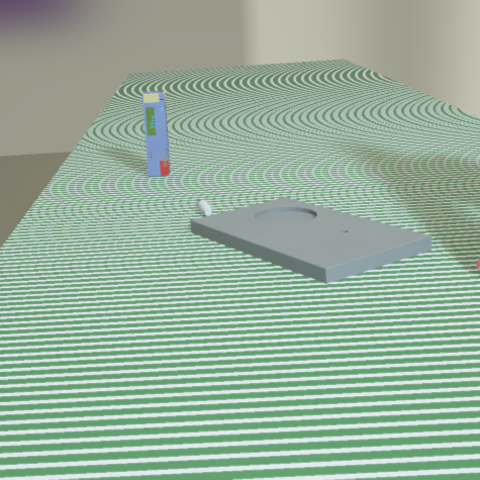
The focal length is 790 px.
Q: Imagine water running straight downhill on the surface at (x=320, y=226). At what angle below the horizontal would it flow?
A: 0°
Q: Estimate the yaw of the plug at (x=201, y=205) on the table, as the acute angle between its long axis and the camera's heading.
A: 12°
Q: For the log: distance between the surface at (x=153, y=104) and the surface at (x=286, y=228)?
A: 28.0 cm
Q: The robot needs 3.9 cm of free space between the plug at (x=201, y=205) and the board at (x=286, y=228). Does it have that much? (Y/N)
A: N
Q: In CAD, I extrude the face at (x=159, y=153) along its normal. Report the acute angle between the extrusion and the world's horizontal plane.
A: 0°
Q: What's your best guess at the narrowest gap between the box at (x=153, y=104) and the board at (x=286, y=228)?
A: 18.9 cm
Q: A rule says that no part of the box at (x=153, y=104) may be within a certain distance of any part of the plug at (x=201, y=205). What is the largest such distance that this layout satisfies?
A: 13.3 cm
